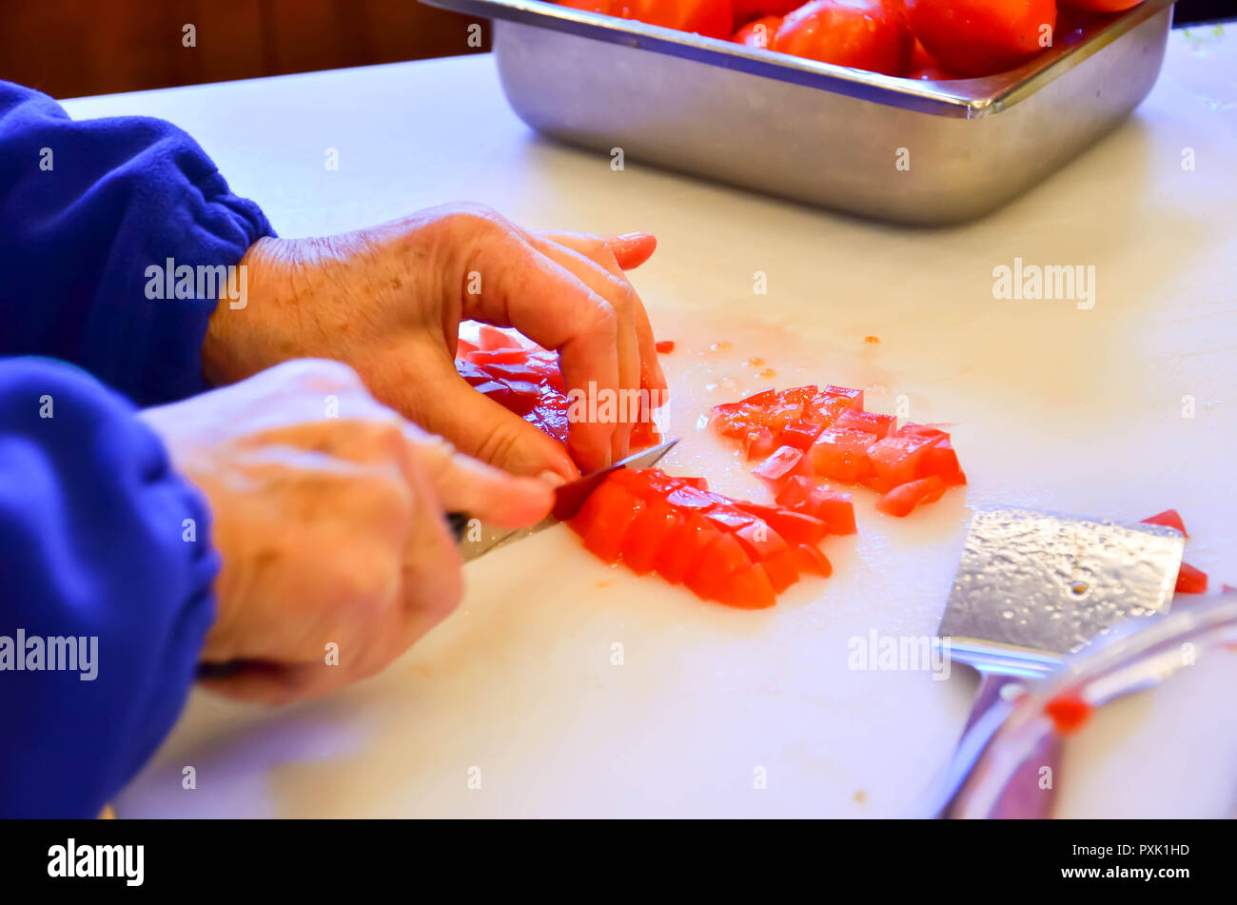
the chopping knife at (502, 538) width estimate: 2.1 centimeters
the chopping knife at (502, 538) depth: 62.5 centimeters
